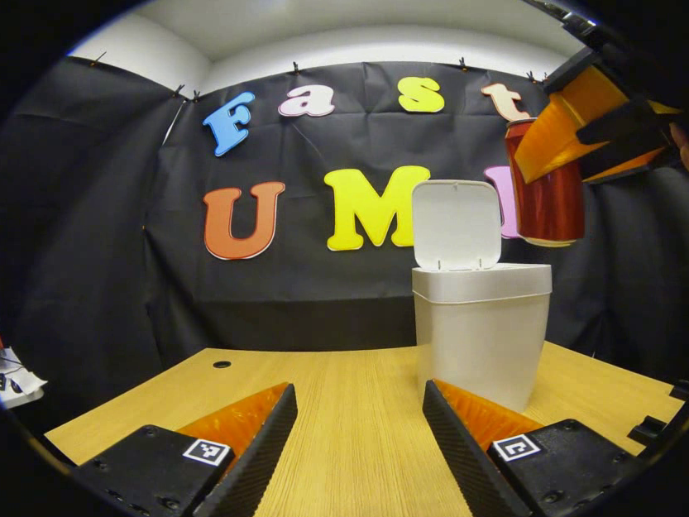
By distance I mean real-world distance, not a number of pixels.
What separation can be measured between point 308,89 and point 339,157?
418mm

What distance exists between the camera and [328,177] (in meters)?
0.803

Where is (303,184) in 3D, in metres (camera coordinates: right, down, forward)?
(-0.134, -0.270, 0.816)

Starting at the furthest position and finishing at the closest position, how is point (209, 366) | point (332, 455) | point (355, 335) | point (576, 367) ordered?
1. point (355, 335)
2. point (209, 366)
3. point (576, 367)
4. point (332, 455)

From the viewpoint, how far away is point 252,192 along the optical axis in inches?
31.90

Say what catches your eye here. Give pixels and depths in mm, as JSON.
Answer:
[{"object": "wooden table", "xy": [348, 437], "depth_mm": 294}, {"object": "white garbage bin", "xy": [482, 338], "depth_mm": 271}]

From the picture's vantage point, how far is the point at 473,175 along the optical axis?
778 millimetres

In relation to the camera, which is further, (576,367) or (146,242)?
(146,242)

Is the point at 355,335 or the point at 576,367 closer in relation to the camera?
the point at 576,367

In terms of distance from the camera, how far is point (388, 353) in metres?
0.644

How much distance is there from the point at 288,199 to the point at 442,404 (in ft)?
2.610

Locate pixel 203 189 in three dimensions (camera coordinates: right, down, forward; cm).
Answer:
(-49.2, -28.3, 80.6)

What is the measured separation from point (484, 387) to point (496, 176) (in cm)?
78.9

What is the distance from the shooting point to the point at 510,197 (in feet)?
2.439

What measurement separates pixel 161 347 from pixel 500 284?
102.8 cm

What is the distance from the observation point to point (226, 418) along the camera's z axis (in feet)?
0.299

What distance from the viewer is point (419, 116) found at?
817 mm

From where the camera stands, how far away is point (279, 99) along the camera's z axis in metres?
0.854
